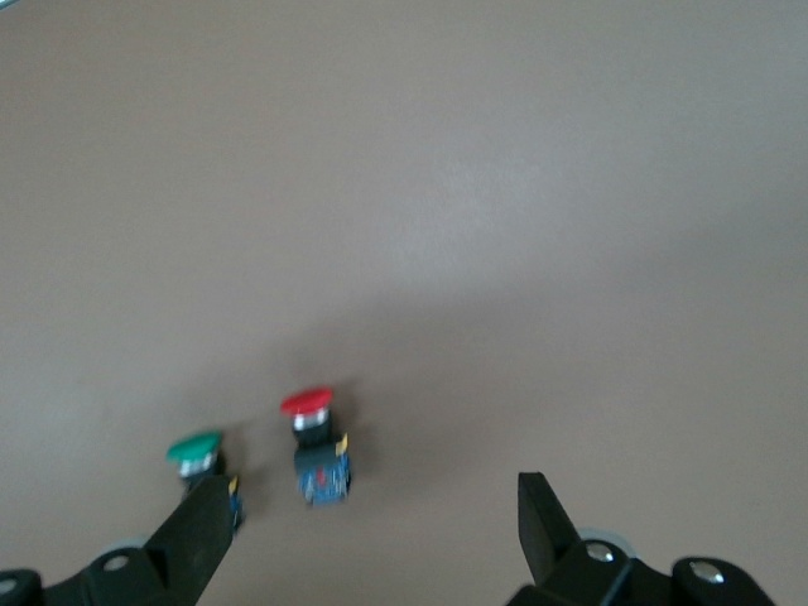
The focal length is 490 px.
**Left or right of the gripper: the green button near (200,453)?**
left

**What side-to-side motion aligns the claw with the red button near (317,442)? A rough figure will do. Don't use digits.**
left fifty-four millimetres

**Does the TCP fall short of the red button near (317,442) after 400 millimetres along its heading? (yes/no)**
no

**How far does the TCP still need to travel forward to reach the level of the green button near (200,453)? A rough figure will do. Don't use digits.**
one hundred ninety-two millimetres

